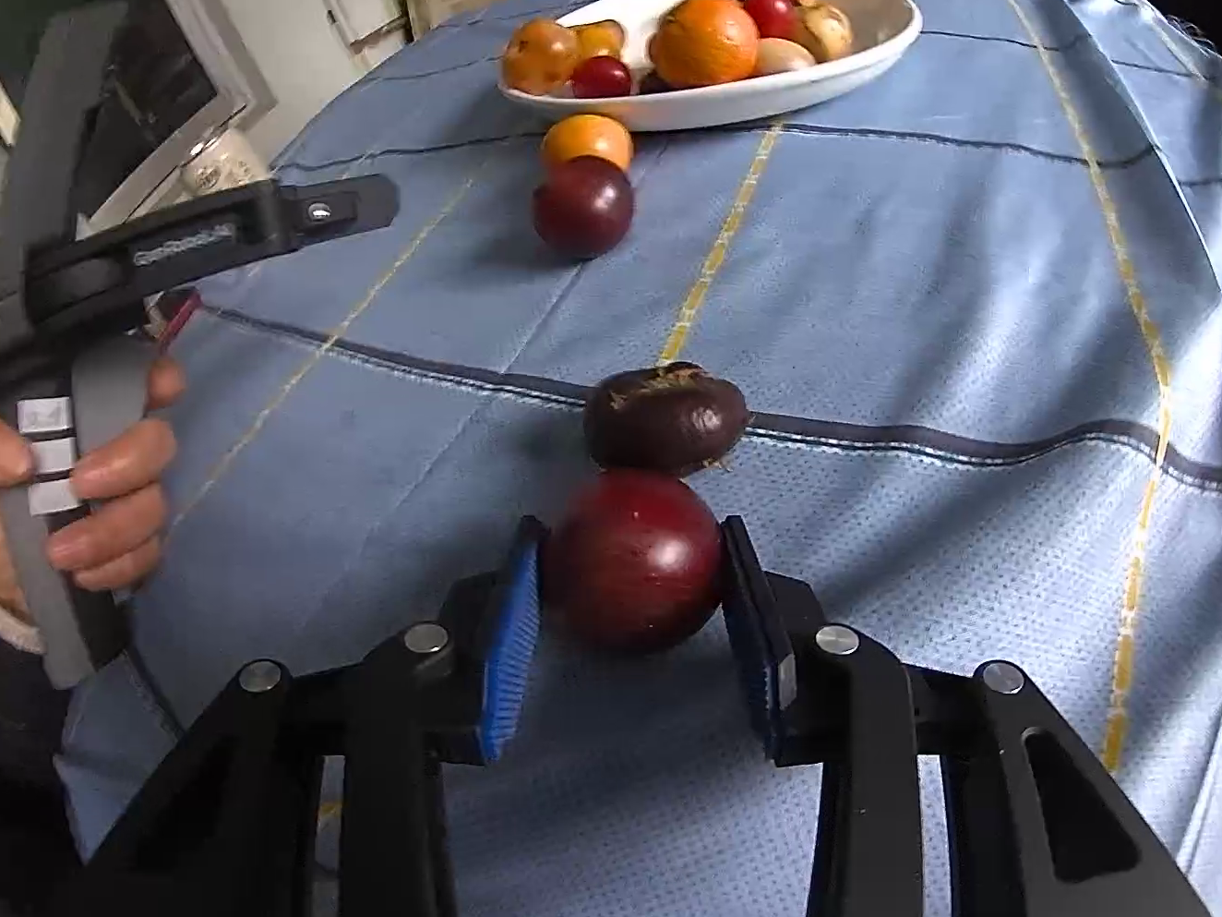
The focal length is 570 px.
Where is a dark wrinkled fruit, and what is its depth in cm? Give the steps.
Pixel: (674, 419)
Edge pixels: (585, 435), (746, 407)
Size in pixels = √((746 - 585)² + (435 - 407)²) = 163 px
Real size ≈ 3.9 cm
Depth = focal length · real size / size in pixels = 570 · 3.9 / 163 = 13.6 cm
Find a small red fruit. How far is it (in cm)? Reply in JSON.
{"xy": [596, 78], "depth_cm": 26.8}
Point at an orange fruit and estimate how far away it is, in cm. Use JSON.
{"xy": [581, 136], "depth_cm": 22.4}
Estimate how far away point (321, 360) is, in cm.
23.3
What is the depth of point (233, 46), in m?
0.979
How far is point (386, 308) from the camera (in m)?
0.241
